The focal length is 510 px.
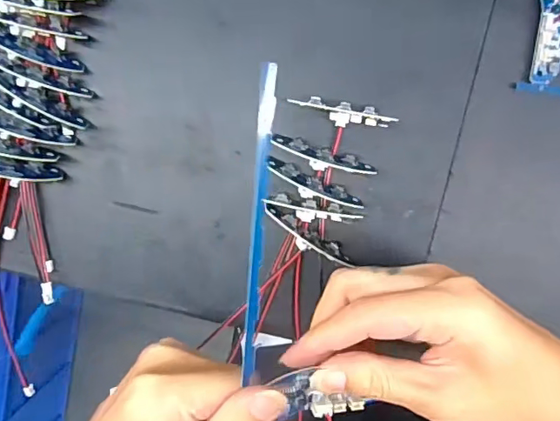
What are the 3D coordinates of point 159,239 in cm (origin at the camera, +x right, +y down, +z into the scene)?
(-7.7, 1.9, 32.6)

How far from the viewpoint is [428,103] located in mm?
305

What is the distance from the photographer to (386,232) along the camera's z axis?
31.3cm

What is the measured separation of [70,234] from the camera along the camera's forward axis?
328 millimetres

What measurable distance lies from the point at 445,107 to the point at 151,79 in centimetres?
18.0

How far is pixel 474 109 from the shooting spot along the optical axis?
0.990 feet

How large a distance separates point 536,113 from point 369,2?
11.9cm

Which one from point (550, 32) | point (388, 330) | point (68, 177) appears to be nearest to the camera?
point (388, 330)

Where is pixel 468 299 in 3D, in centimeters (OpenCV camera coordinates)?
(7.8, 3.7, 21.0)

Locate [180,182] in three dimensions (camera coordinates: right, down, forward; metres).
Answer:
(-0.062, -0.018, 0.319)

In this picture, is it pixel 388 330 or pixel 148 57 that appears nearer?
pixel 388 330

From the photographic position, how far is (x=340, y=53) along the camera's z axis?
30.4 cm

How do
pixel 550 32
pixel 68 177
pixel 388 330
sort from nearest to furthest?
pixel 388 330
pixel 550 32
pixel 68 177

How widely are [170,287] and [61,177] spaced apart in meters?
0.097

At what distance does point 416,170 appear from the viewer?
12.14 inches

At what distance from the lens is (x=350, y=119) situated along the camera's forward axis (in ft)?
0.991

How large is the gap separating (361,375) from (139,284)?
6.60 inches

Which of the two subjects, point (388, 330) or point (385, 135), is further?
point (385, 135)

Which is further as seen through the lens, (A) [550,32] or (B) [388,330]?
(A) [550,32]

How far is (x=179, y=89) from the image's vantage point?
1.027ft

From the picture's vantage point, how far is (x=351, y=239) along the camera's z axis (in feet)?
1.031

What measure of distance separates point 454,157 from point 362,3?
0.351 feet

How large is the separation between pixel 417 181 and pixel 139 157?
0.172m
